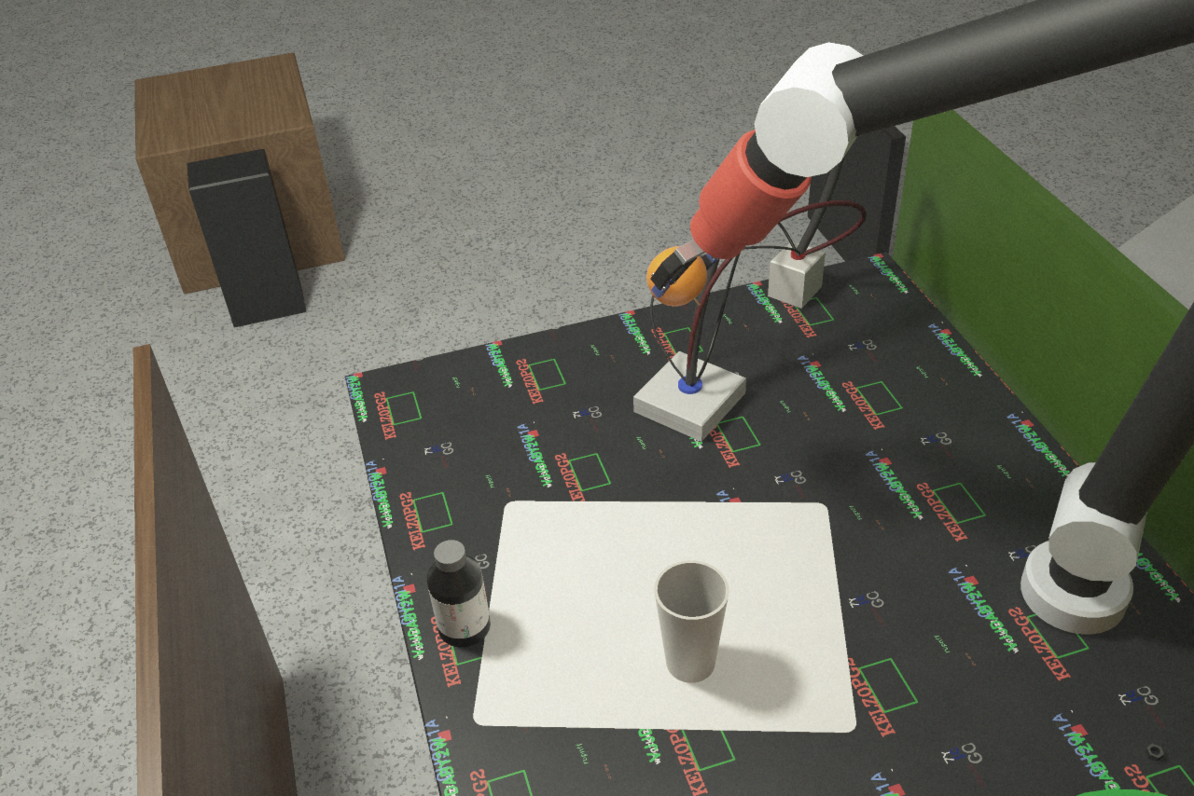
[request] depth from camera for the nut at x=1157, y=750
Give it in centimetres. Round it. Tell me briefly.
[reply] Close to 104 cm.
[request] distance from camera to the cup at x=686, y=634 in centimetres? Round it. Tell me briefly.
[reply] Somewhere near 106 cm.
[request] Camera-to-bottle at x=458, y=596 range in centimetres? Round it. Tell me briefly.
[reply] Somewhere near 111 cm.
[request] What's farther from the viewpoint: pixel x=442, y=629 or pixel x=672, y=25? Tell me briefly.
[reply] pixel x=672, y=25
[request] Which sits further from the lens, pixel x=690, y=587 or pixel x=665, y=393? Tell me briefly.
[reply] pixel x=665, y=393
[request] How far do you reckon the bottle at x=458, y=596 is from pixel x=704, y=637 in centimetres? Round it. Tell me briefly.
[reply] About 24 cm, straight-line.
[request] Kindly provide the distance between the cup at x=686, y=634 and pixel x=672, y=25. Give it in centimetres. Round it. Tell me briefly.
[reply] roughly 297 cm
[request] Let me know the depth of pixel x=704, y=637. Give it in centimetres. Round it. Tell me briefly.
[reply] It's about 106 cm away.
